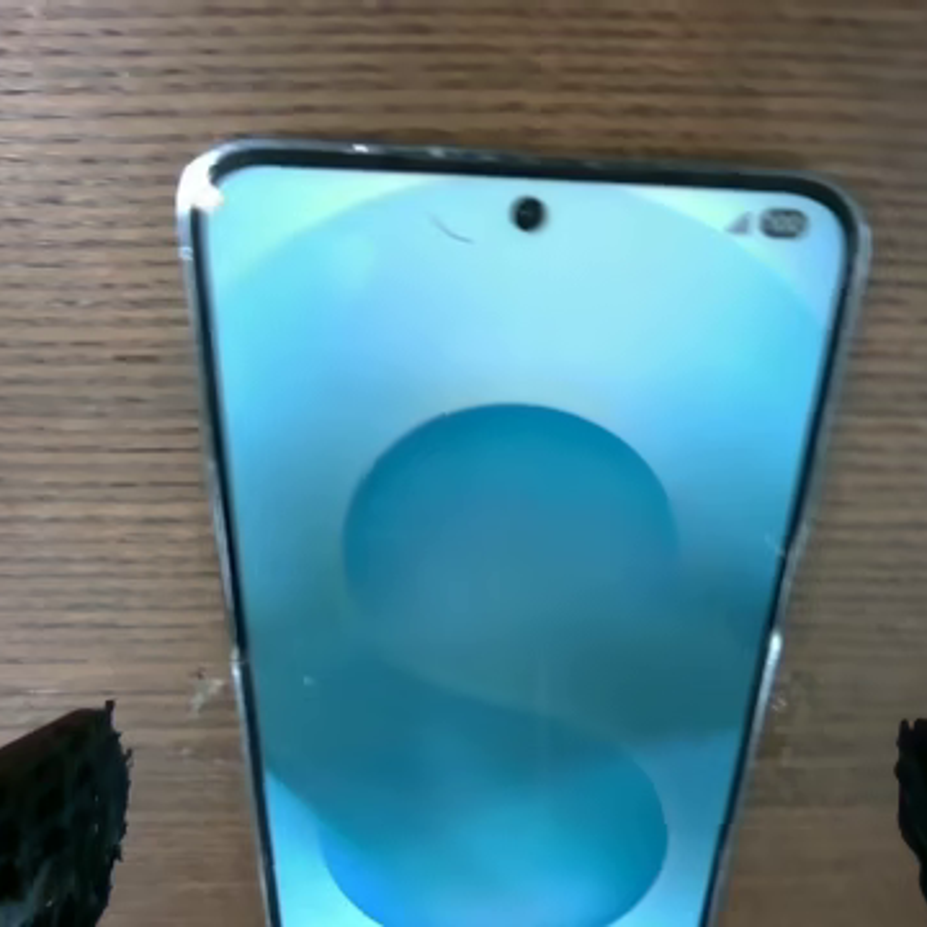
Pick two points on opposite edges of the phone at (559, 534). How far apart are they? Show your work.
Real size ≈ 7.2 cm
Edge pixels: (220, 534), (799, 534)
Apparent size = 799 − 220 = 579 px
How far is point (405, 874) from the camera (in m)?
0.12
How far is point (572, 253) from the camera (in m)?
0.09
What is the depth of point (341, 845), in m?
0.12
